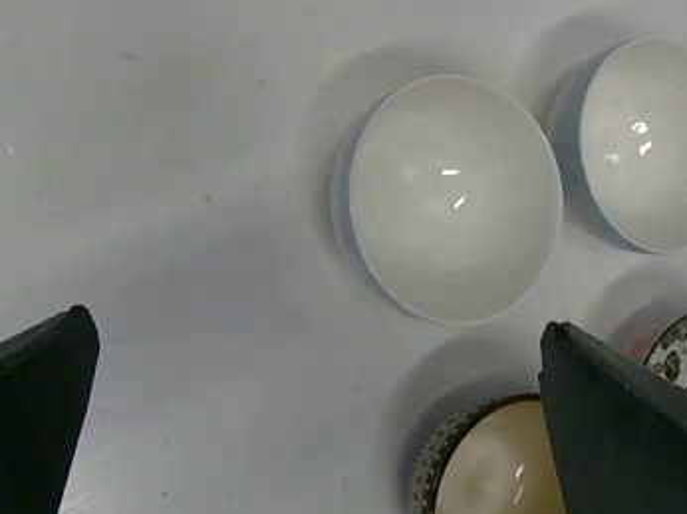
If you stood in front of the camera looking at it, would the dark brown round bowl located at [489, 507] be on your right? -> no
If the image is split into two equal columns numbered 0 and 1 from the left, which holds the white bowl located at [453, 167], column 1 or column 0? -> column 1
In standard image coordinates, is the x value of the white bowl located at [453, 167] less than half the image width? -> no
